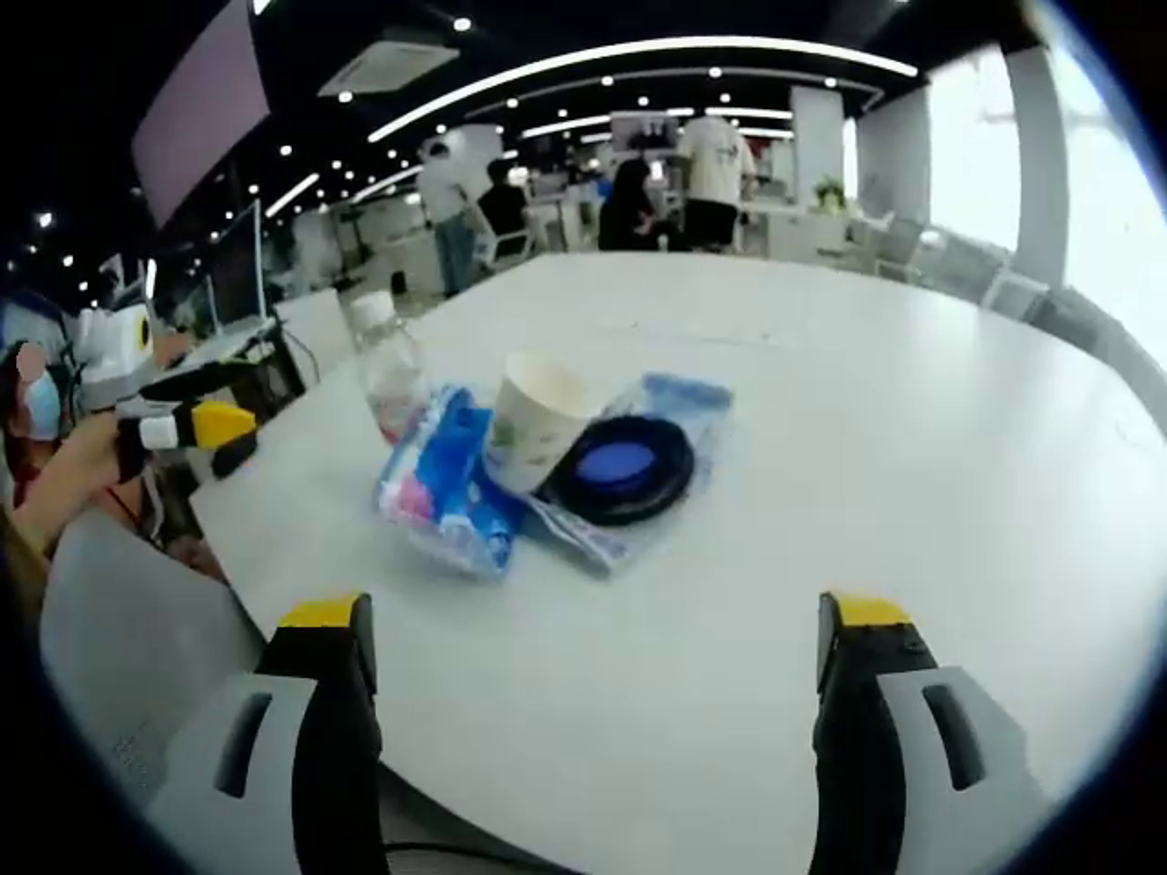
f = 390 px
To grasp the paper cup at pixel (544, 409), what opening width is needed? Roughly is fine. ~2 inches
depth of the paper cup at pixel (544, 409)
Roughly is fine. ~10 inches
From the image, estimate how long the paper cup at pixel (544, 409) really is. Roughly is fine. ~4 inches
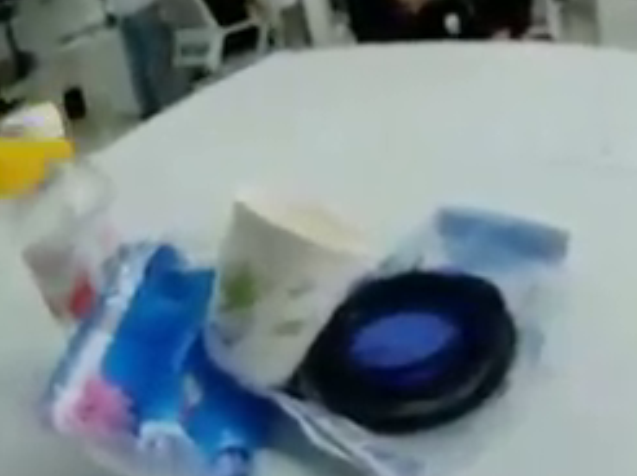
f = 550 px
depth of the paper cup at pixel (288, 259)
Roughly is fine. ~9 inches
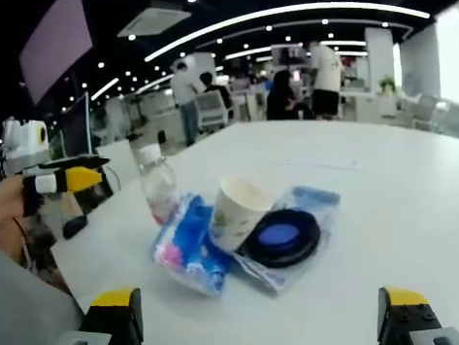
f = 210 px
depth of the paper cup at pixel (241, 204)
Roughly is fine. ~10 inches
